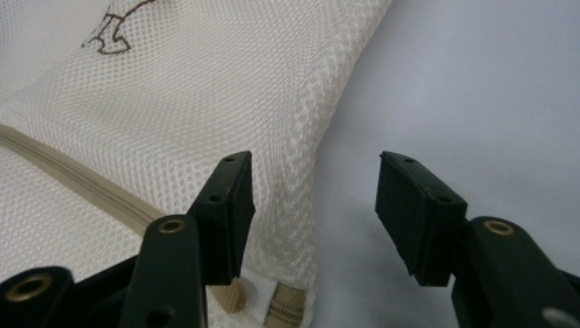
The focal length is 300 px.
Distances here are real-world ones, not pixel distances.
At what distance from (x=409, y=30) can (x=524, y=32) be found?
5.3 centimetres

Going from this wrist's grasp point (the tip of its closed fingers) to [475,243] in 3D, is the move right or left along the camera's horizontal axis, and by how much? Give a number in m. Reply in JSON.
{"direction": "right", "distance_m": 0.031}

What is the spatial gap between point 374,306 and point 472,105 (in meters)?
0.10

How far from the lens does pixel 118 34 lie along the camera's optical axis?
0.21 metres

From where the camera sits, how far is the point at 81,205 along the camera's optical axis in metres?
0.17

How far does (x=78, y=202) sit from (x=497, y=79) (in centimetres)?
22.7

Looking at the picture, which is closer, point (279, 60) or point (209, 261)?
point (209, 261)

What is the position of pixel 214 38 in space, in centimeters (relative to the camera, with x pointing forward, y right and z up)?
(19.6, -5.0, 8.3)

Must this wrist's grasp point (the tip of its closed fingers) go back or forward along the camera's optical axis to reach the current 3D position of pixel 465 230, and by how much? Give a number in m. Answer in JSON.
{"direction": "back", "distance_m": 0.043}

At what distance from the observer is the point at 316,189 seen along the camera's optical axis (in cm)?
13.5

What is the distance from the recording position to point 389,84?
0.15 m

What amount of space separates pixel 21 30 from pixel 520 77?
1.233ft

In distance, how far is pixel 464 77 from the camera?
14.0 cm

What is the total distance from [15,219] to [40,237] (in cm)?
2.6

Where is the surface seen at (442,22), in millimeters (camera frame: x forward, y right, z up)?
(157, 82, 75)

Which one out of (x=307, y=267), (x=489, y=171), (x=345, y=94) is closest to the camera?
(x=307, y=267)

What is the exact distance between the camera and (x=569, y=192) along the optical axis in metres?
0.11

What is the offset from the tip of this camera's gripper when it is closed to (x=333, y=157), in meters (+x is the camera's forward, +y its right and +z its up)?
(0.026, 0.011, 0.009)

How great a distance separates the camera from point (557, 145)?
0.12 metres

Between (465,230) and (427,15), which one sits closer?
(465,230)

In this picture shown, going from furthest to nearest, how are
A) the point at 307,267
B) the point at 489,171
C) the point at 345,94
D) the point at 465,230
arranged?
the point at 345,94, the point at 489,171, the point at 307,267, the point at 465,230

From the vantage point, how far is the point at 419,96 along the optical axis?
0.464 ft

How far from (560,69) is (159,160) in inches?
7.66

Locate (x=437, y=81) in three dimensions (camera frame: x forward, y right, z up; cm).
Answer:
(14.3, 7.1, 4.0)

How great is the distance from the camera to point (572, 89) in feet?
0.41

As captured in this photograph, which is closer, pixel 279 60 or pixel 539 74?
pixel 539 74

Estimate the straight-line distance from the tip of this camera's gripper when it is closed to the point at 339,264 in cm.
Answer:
3.6
